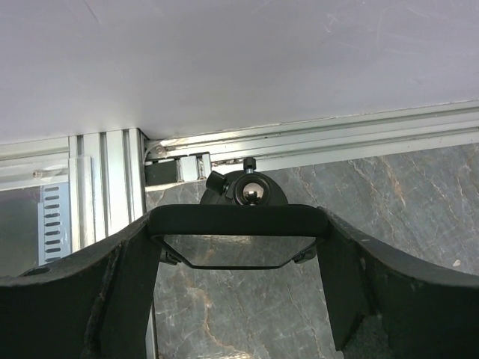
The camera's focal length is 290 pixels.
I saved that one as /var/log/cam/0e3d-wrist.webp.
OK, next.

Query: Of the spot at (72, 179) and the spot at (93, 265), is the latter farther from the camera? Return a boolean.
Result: false
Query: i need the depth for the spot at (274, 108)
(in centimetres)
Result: approx. 38.0 centimeters
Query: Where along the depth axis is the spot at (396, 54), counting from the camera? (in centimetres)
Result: approx. 29.0 centimeters
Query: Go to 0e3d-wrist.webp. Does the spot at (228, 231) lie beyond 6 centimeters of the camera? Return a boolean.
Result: true
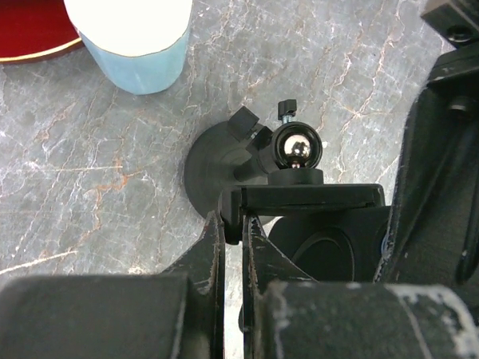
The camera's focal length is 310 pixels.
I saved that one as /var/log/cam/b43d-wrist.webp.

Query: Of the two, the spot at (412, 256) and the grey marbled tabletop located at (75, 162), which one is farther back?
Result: the grey marbled tabletop located at (75, 162)
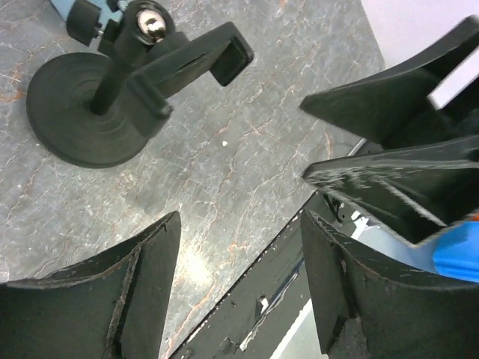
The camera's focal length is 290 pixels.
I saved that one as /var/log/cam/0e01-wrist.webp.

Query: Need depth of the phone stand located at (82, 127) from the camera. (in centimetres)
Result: approx. 26.8 centimeters
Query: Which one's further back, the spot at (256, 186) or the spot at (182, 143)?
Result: the spot at (256, 186)
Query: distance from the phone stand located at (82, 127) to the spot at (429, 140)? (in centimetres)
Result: approx. 28.3 centimeters
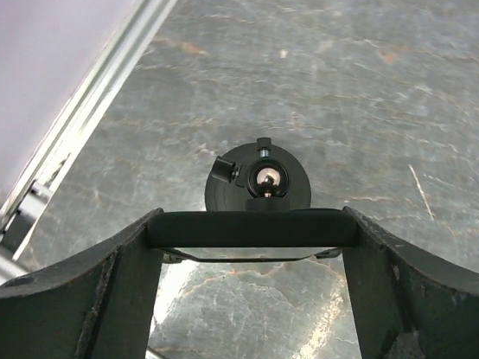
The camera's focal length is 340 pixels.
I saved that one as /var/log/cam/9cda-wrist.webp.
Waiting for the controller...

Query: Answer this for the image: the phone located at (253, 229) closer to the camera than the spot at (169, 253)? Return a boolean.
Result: true
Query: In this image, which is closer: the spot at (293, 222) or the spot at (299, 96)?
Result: the spot at (293, 222)
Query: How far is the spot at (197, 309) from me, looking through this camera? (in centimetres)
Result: approx. 38.9 centimeters
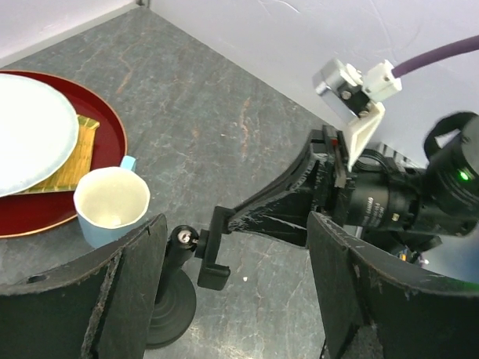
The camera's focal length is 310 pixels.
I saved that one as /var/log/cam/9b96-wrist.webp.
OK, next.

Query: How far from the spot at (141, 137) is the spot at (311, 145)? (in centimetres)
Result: approx. 38.9 centimeters
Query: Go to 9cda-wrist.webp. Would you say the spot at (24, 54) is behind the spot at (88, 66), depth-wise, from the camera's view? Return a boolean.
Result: false
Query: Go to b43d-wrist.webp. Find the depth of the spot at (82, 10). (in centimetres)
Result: approx. 20.0 centimeters
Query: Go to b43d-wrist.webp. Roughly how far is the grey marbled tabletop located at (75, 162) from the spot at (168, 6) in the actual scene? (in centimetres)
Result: approx. 17.0 centimeters
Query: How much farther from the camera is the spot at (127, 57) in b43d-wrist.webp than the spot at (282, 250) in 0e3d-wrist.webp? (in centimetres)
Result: 7.1 centimeters
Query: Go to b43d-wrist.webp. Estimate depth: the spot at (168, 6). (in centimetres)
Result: approx. 21.3 centimeters
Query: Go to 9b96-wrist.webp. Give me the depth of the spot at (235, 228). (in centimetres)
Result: approx. 30.4 centimeters
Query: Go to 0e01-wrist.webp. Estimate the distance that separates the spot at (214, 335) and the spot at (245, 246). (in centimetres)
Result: approx. 11.2 centimeters
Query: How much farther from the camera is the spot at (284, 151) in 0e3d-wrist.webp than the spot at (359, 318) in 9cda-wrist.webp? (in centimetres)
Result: 28.7 centimeters
